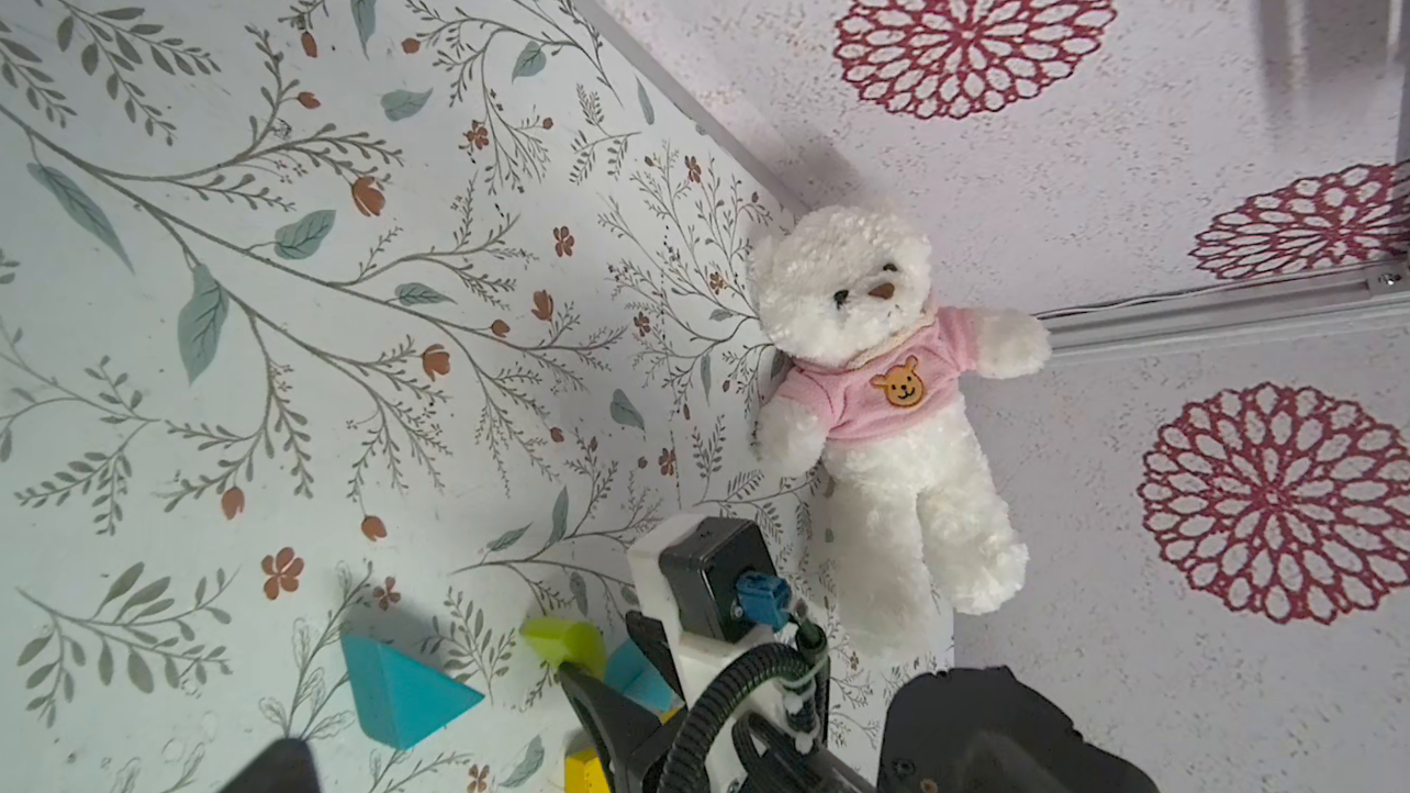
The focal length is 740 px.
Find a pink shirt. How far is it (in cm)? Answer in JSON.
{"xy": [880, 397], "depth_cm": 53.5}
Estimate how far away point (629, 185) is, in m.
0.467
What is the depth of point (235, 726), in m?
0.262
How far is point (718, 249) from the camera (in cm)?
53.3
